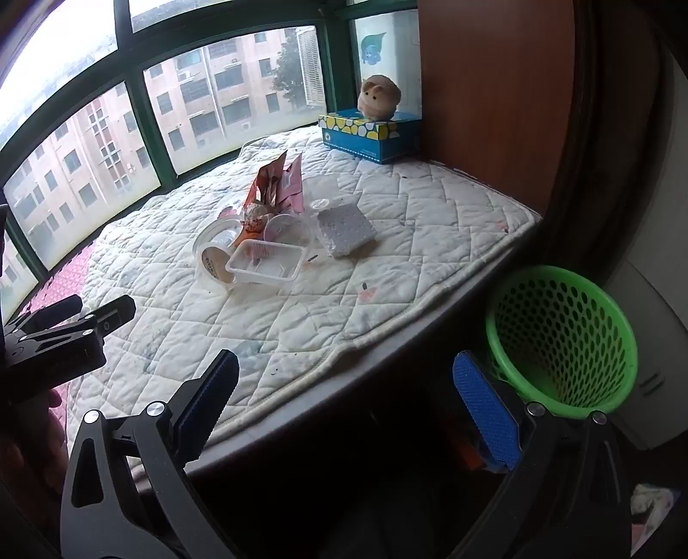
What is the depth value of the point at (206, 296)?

30.9cm

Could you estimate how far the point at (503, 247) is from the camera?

30.5cm

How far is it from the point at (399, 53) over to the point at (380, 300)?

99.9cm

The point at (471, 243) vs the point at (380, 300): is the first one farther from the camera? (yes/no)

yes

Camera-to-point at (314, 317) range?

26.4cm

